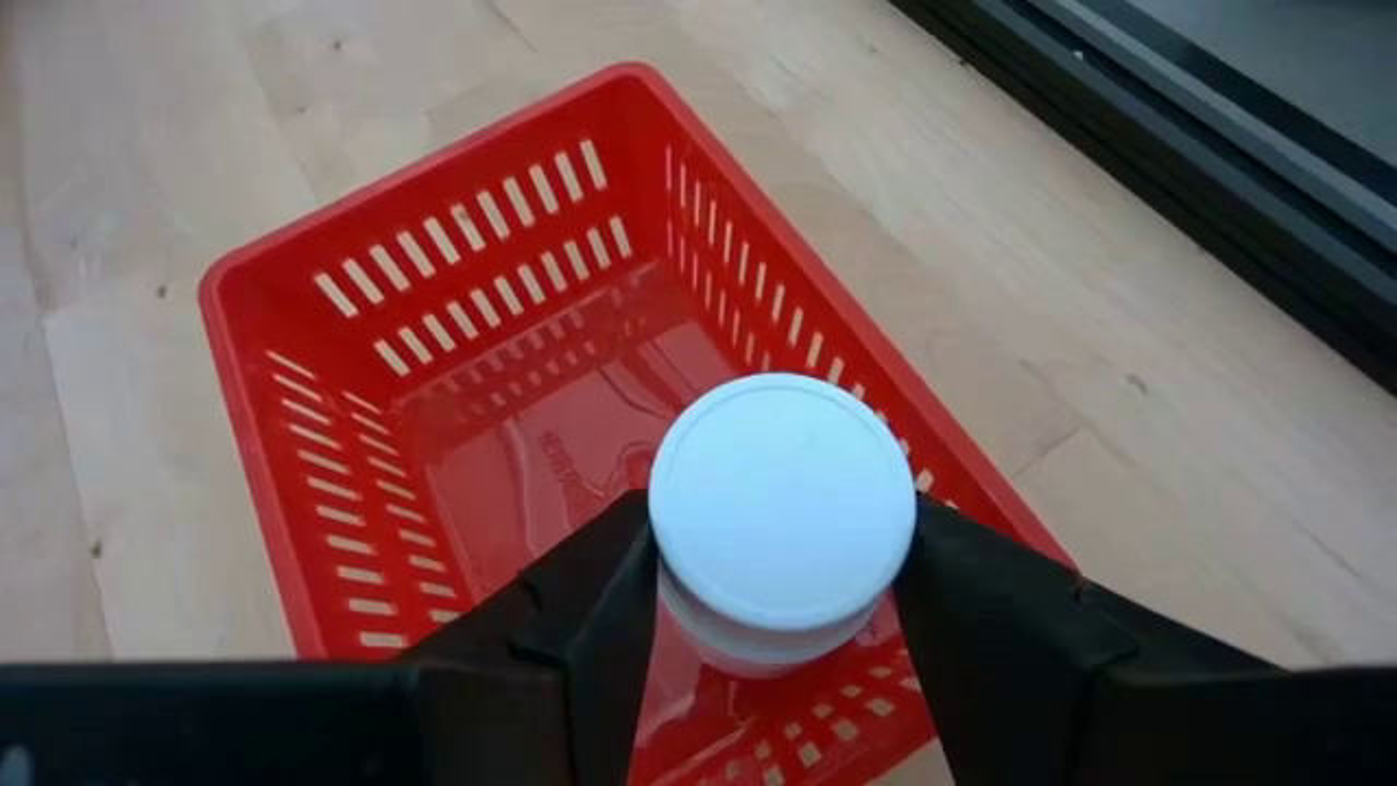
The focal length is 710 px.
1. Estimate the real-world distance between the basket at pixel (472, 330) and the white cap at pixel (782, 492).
Around 5.0 inches, point to point.
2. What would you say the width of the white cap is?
Probably around 1.4 inches.
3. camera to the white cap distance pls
The camera is 3.7 inches from the white cap.
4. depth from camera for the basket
Around 7.6 inches.
